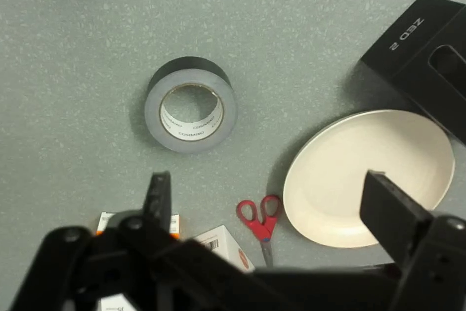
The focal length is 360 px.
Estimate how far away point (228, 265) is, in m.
0.090
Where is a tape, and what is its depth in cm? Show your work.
Location: (187, 138)
Edge pixels: (179, 58), (199, 151)
Apparent size = √((199 - 179)² + (151 - 58)²) = 95 px
Actual size ≈ 12.5 cm
Depth = focal length · actual size / apparent size = 360 · 12.5 / 95 = 47.4 cm
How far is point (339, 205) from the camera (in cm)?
59.8
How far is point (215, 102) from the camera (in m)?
0.512
